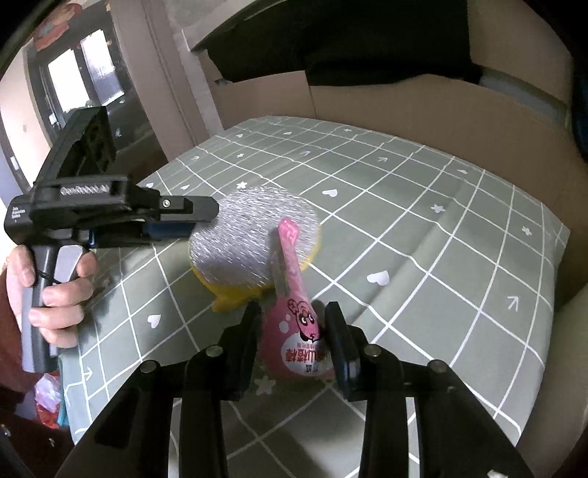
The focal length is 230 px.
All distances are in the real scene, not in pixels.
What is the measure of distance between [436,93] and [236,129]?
39.7cm

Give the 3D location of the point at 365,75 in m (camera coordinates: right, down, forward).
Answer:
(0.108, -0.261, 0.254)

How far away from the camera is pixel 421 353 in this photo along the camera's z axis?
105mm

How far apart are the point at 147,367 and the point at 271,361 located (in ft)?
0.18

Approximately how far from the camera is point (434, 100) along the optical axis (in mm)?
210

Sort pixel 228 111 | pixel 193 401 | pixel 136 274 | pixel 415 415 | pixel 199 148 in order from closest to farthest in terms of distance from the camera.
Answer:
pixel 193 401 < pixel 415 415 < pixel 136 274 < pixel 199 148 < pixel 228 111

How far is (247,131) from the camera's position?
0.41 meters

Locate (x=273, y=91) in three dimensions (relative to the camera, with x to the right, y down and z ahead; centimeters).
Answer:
(-4.6, -36.8, 43.3)

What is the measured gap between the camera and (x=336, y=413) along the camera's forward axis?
0.312ft

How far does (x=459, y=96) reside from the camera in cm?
17.6

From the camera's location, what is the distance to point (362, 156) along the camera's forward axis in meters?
0.26

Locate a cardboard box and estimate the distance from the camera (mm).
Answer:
(423, 103), 225 mm

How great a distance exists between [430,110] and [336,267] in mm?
265

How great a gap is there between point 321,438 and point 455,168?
0.980 ft

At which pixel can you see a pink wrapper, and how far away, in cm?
(300, 331), 9.8 cm

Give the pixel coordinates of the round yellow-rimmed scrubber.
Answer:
[235, 243]

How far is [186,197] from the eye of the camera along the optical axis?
14.2 cm

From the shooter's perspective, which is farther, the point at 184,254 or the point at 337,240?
the point at 184,254

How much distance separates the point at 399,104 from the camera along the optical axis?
256 mm

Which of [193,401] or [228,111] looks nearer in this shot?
[193,401]
